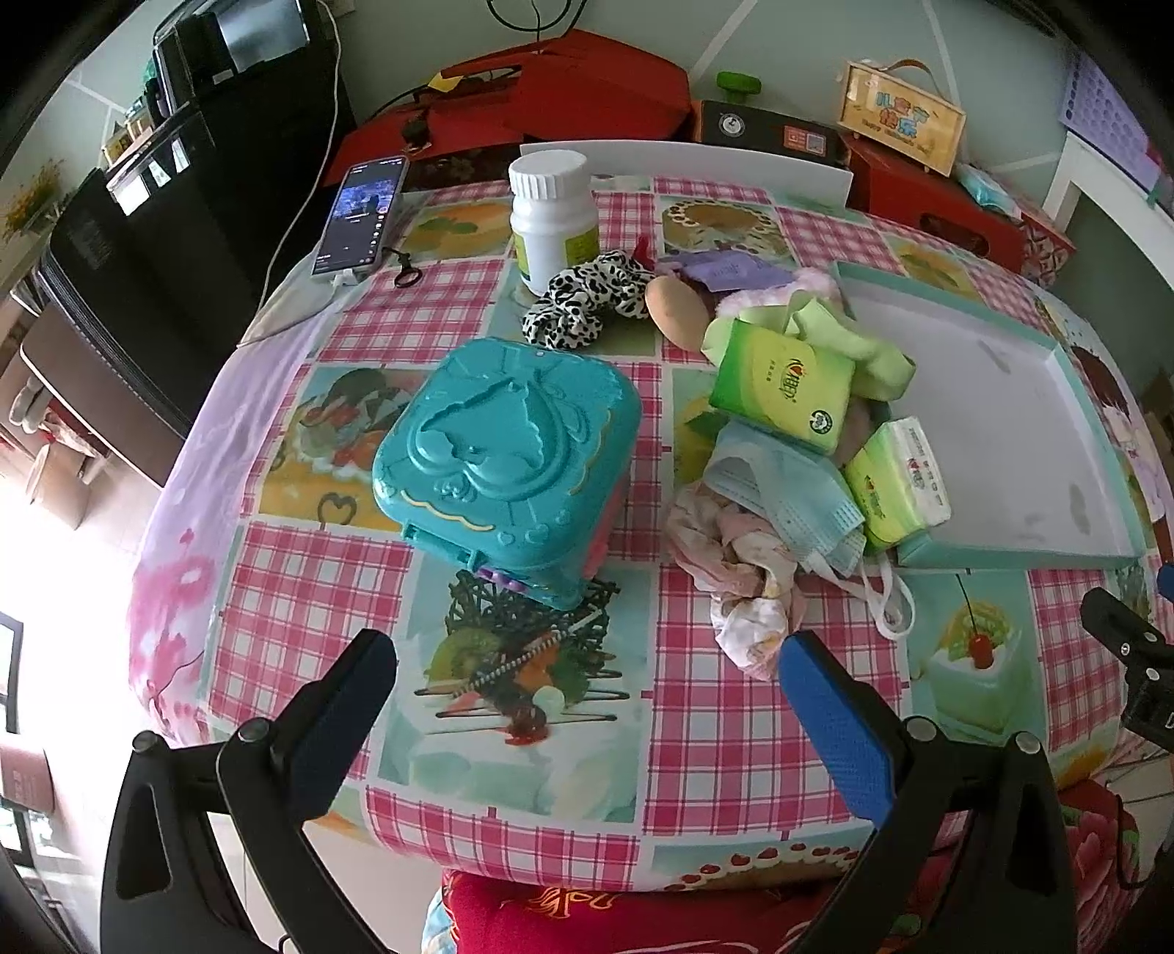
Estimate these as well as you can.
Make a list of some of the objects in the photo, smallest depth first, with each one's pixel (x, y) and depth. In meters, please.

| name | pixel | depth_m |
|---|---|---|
| teal plastic toy box | [508, 465] | 0.131 |
| green tissue pack | [895, 481] | 0.150 |
| blue face mask | [813, 511] | 0.183 |
| pink scrunchie | [731, 553] | 0.184 |
| green tissue pack | [771, 379] | 0.186 |
| white pill bottle | [555, 217] | 0.236 |
| leopard print scrunchie | [568, 316] | 0.249 |
| smartphone | [353, 236] | 0.338 |

